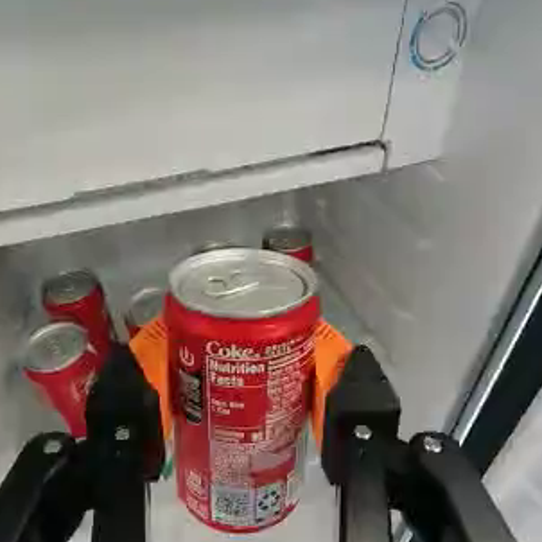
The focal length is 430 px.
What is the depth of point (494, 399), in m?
0.34
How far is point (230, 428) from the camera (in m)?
0.15
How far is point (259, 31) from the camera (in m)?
0.23
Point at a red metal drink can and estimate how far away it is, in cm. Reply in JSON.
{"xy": [243, 305], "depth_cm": 14.1}
